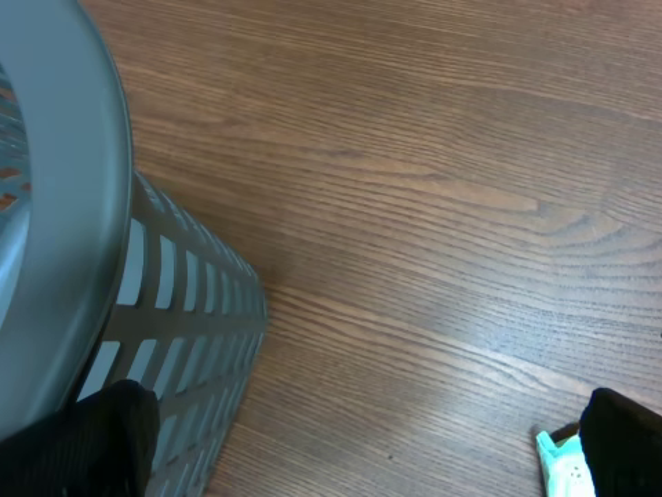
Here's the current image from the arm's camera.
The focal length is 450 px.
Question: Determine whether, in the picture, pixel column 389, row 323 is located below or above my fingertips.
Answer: Above

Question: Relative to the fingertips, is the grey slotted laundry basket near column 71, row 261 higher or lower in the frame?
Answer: Higher

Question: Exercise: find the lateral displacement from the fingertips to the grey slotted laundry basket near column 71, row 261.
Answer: Left 5.5 cm

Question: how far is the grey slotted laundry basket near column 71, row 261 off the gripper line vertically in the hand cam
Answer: Up 3.3 cm

